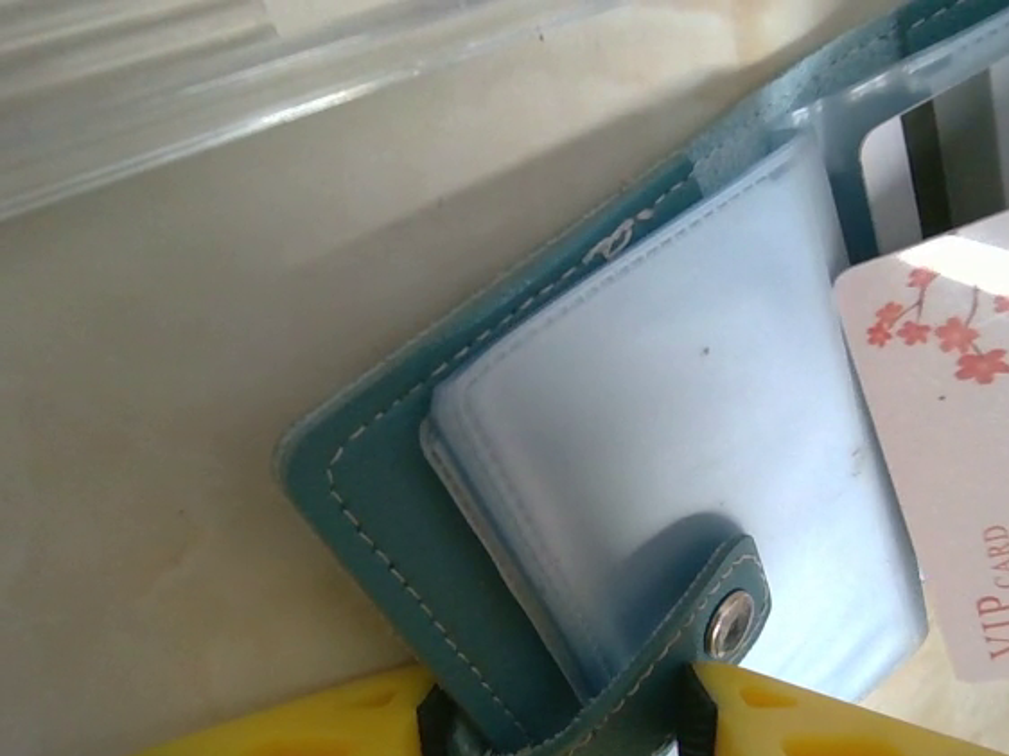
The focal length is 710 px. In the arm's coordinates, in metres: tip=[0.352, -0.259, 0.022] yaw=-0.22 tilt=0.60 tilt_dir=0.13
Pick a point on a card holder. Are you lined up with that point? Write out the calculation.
Card holder: at (539, 449)
Spot straight below the gripper: (568, 694)
Offset right in the image: about -0.008 m
Offset up in the image: about 0.037 m
Image right, in the arm's axes = (cos(yaw), sin(yaw)) = (cos(-0.22), sin(-0.22)) = (0.976, -0.218)
Image up, in the arm's axes = (-sin(yaw), cos(yaw)) = (0.218, 0.976)
Move = offset right * image right + offset up * image up = -0.008 * (0.976, -0.218) + 0.037 * (0.218, 0.976) = (0.000, 0.038) m
Goal = tip + move = (0.352, -0.259) + (0.000, 0.038) = (0.352, -0.221) m
Distance to move = sqrt(0.000^2 + 0.038^2) = 0.038 m
Lined up (within 0.02 m)? 0.038 >= 0.02, so no
